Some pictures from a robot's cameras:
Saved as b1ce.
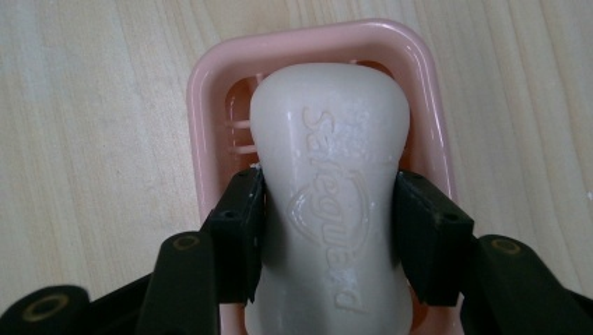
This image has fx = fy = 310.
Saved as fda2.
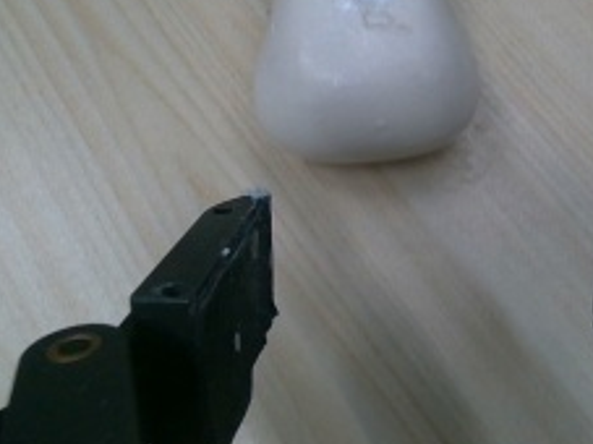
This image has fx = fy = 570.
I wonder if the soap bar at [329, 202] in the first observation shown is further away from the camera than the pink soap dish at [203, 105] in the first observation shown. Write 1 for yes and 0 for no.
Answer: 0
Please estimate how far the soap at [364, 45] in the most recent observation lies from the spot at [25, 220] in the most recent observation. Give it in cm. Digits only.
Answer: 9.4
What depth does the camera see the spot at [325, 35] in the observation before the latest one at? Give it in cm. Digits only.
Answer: 10.2
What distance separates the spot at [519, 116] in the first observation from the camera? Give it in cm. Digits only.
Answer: 13.4
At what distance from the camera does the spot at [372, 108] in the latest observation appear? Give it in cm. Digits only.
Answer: 11.7
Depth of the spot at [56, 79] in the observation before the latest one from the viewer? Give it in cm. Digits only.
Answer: 13.7
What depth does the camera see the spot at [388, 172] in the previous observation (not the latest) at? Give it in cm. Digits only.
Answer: 7.7
